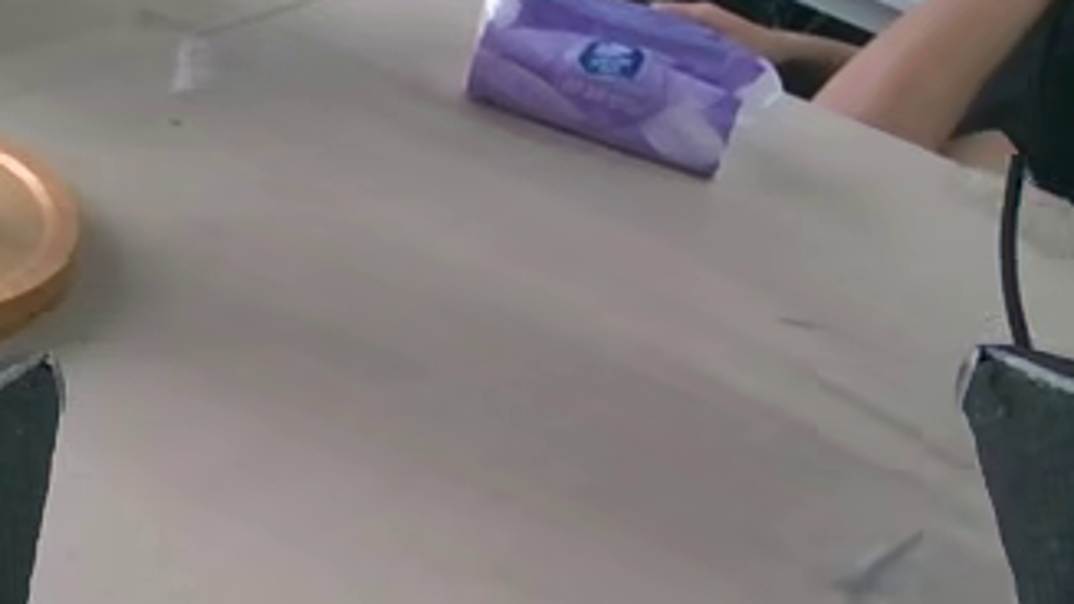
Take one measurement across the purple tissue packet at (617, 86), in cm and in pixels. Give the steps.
True size ≈ 6.1 cm
Edge pixels: (600, 139), (644, 8)
Size in pixels = sqrt((644 - 600)^2 + (139 - 8)^2) = 138 px
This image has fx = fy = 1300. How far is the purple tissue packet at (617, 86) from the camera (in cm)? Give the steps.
Distance = focal length * true size / size in pixels = 1300 * 6.1 / 138 = 57.5 cm
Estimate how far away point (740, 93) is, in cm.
56.5
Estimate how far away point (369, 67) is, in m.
0.596
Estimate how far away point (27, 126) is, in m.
0.446
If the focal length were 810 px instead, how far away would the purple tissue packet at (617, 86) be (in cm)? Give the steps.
Distance = focal length * true size / size in pixels = 810 * 6.1 / 138 = 35.8 cm
